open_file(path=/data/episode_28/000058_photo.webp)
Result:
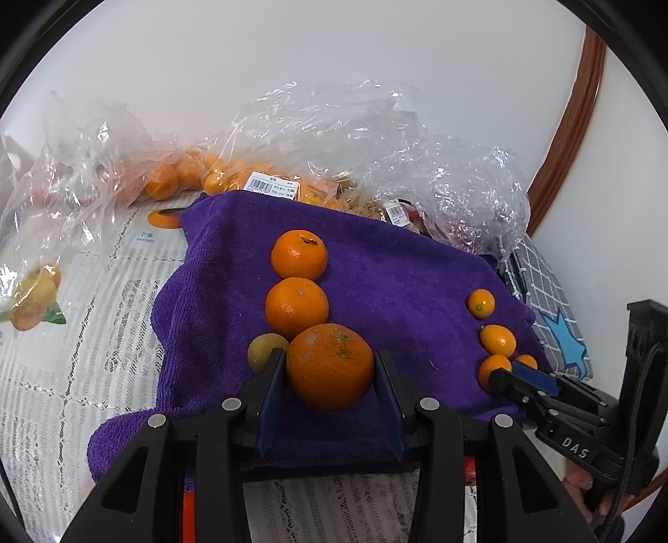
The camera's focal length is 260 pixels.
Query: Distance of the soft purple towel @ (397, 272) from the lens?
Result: 264 millimetres
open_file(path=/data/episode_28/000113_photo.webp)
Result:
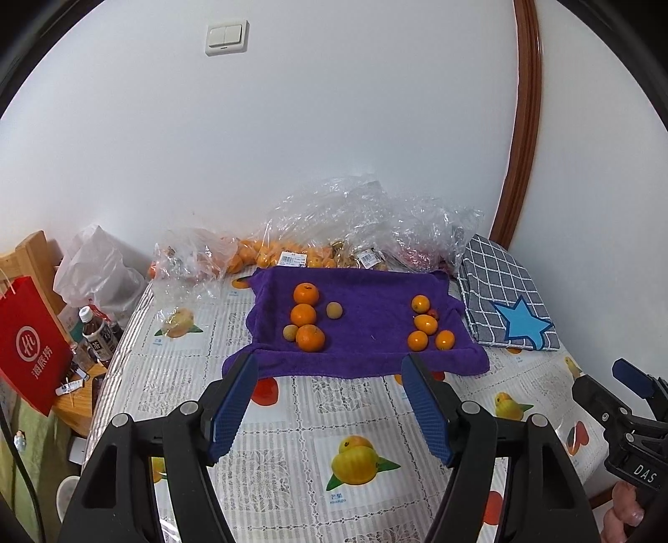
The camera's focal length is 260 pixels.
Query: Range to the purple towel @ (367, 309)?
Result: 452 millimetres
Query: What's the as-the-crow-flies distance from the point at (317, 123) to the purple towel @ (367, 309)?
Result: 405 millimetres
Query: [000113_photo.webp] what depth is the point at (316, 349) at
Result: 353 millimetres
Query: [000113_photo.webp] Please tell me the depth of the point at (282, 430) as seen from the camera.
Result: 267 millimetres
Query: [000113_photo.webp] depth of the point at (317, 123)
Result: 472 millimetres
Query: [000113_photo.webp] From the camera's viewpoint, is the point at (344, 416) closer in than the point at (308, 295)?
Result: Yes
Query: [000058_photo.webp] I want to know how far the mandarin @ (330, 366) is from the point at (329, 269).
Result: 134 millimetres
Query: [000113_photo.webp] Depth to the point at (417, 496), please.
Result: 202 millimetres
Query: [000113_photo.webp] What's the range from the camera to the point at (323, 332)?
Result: 397 millimetres
